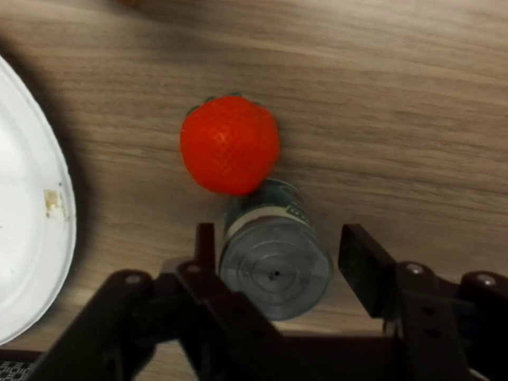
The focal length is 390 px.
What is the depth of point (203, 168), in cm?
16.6
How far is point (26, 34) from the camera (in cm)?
19.4
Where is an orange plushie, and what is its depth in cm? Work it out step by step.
Location: (229, 128)
Opposite edges: (180, 145), (278, 145)
Size in pixels = 278 − 180 = 98 px
Real size ≈ 4.4 cm
Depth = focal length × real size ÷ size in pixels = 390 × 4.4 ÷ 98 = 17.5 cm
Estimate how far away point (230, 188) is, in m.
0.165
